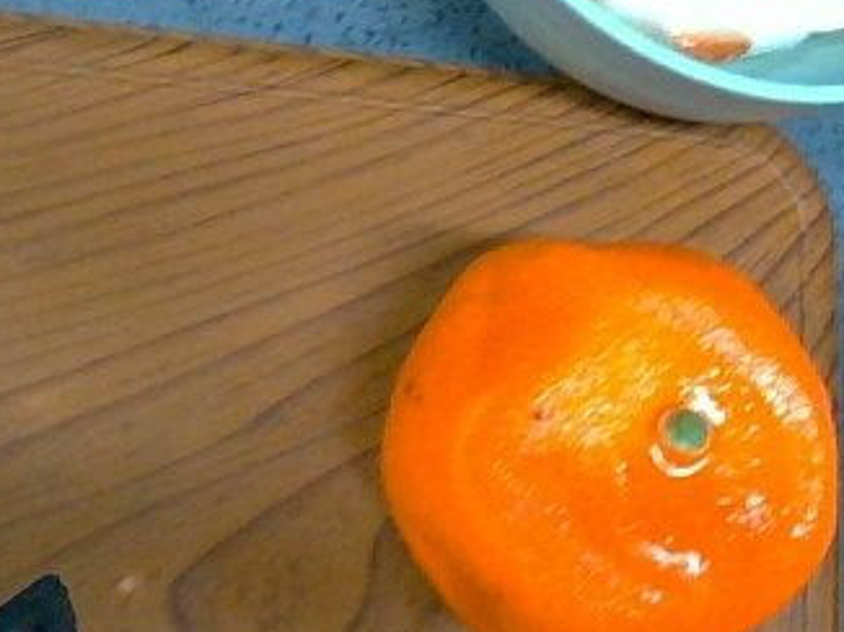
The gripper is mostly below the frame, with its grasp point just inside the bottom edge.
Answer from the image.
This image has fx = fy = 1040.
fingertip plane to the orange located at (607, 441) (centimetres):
4.8
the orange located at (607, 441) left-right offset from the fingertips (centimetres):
1.9 to the right
